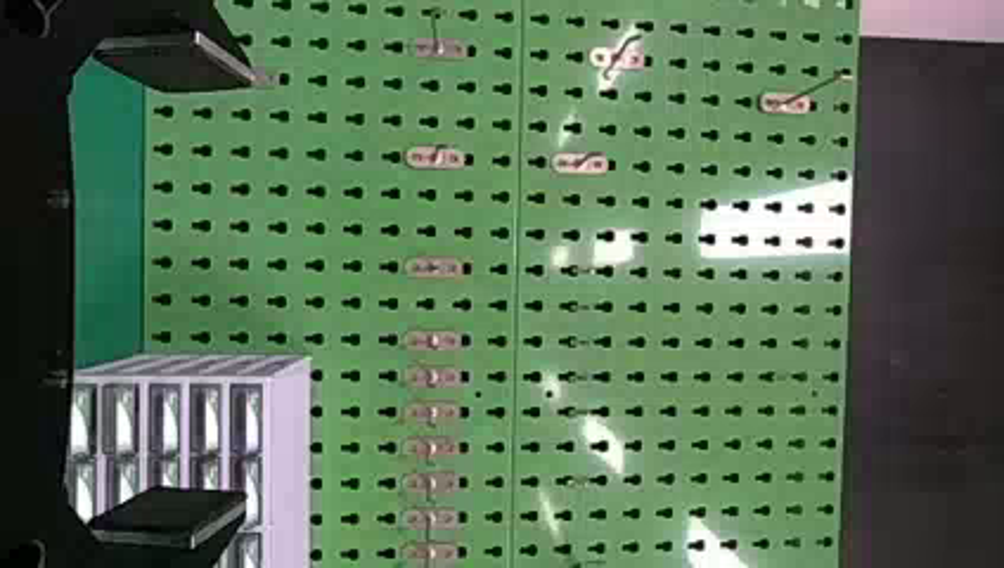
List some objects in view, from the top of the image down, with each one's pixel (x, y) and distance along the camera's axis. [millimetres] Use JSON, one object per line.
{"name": "green pegboard", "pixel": [560, 287], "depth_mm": 720}
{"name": "white drawer cabinet", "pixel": [140, 422], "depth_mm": 531}

